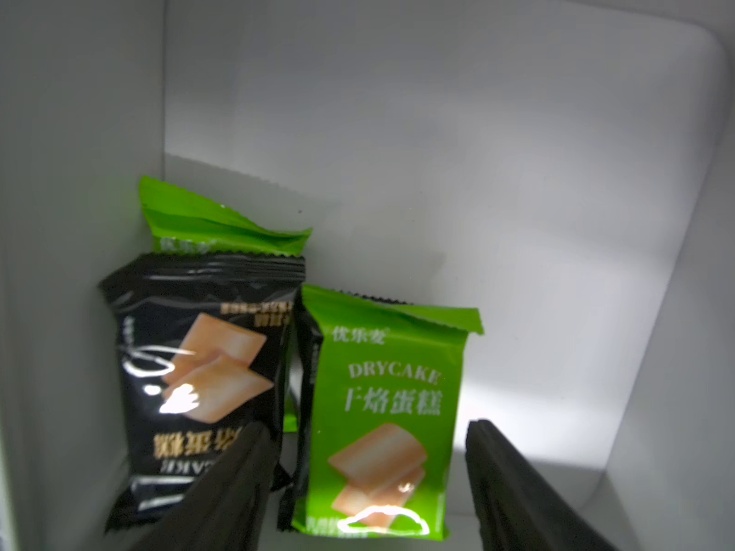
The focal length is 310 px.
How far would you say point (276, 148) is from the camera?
0.097m

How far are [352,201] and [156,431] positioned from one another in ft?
0.273

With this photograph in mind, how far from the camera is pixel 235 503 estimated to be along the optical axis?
0.075 m

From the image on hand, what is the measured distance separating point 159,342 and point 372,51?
0.098 metres

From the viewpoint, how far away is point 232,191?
0.325ft

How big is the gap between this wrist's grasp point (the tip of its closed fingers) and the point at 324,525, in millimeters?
21

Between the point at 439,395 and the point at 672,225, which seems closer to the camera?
the point at 439,395

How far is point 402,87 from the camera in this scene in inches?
3.75

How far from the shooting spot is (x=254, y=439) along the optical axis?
83 millimetres

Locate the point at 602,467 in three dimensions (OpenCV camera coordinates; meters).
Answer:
(0.100, 0.077, 0.137)

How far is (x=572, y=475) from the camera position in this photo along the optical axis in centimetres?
13.7

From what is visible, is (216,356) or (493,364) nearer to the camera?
(216,356)

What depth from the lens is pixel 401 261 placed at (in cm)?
10.7

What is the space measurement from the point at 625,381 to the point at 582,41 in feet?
0.386

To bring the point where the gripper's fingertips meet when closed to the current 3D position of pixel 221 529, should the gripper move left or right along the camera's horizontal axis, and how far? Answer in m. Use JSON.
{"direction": "left", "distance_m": 0.031}

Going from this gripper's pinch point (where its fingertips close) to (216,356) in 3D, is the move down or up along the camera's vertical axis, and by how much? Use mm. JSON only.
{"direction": "up", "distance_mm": 29}

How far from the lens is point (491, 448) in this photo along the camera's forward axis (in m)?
0.073

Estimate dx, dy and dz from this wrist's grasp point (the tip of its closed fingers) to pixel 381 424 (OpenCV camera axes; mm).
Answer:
(6, -10, -11)

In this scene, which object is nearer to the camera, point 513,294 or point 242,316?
point 242,316

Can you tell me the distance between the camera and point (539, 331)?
0.388ft

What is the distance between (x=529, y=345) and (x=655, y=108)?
85 millimetres

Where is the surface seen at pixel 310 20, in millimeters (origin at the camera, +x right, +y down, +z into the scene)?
(-17, -70, 89)

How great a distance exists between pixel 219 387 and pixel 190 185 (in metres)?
0.061

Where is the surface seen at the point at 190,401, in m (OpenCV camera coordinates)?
(-0.047, 0.031, 0.081)

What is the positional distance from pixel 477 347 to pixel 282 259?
77 mm
